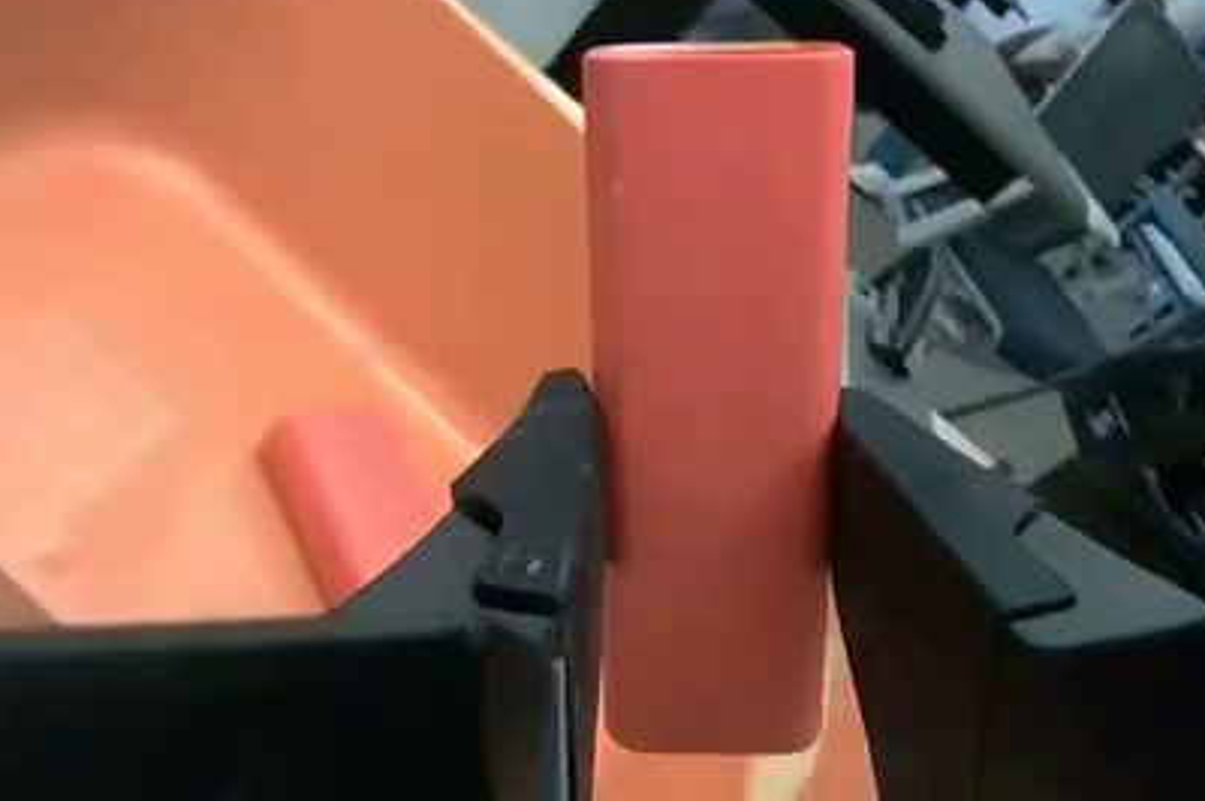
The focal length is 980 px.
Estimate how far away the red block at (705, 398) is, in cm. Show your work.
Actual size ≈ 2.2 cm
Edge pixels: (600, 398), (835, 398)
Size in pixels = 835 − 600 = 235 px
Distance from the camera = focal length × actual size ÷ size in pixels = 980 × 2.2 ÷ 235 = 9.2 cm
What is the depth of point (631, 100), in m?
0.09
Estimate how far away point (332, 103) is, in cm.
22.7
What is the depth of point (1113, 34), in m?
1.98
